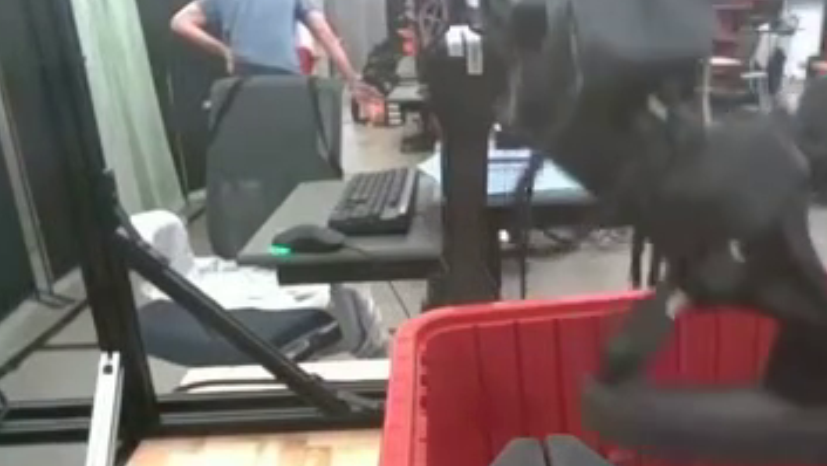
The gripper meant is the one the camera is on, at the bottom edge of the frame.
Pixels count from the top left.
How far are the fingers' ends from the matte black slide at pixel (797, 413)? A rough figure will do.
roughly 33 centimeters
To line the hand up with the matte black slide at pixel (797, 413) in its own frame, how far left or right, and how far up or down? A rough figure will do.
right 16 centimeters, down 12 centimeters
